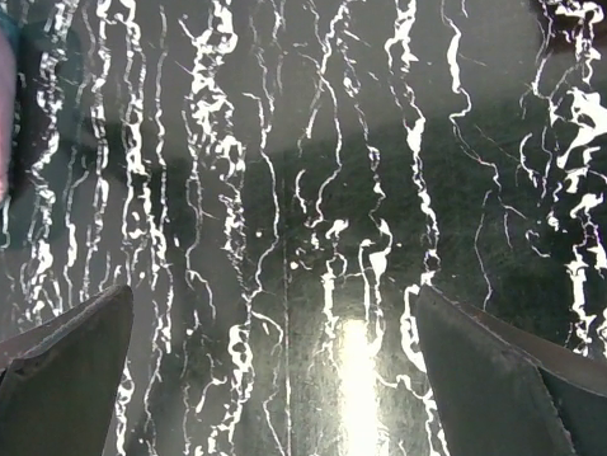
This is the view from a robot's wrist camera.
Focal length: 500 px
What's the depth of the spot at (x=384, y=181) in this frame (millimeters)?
Looks like 427 millimeters.

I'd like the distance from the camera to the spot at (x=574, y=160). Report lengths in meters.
Estimated at 0.365 meters.

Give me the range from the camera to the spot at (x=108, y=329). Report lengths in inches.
Looks like 5.0 inches.

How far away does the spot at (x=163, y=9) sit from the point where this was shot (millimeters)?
About 573 millimeters from the camera.

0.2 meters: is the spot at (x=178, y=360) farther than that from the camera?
yes

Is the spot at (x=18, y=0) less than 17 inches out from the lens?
no

